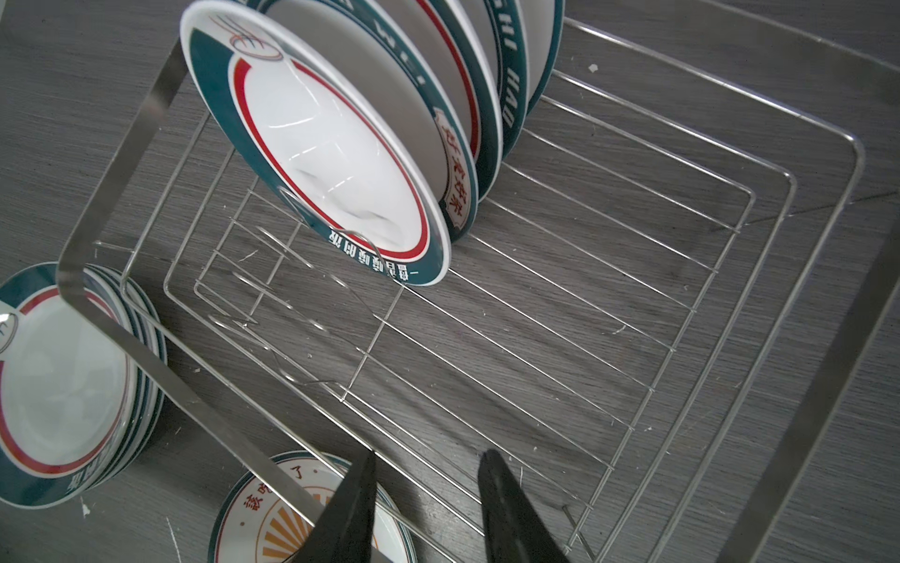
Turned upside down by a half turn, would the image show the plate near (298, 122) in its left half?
no
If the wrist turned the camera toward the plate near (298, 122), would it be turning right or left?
left
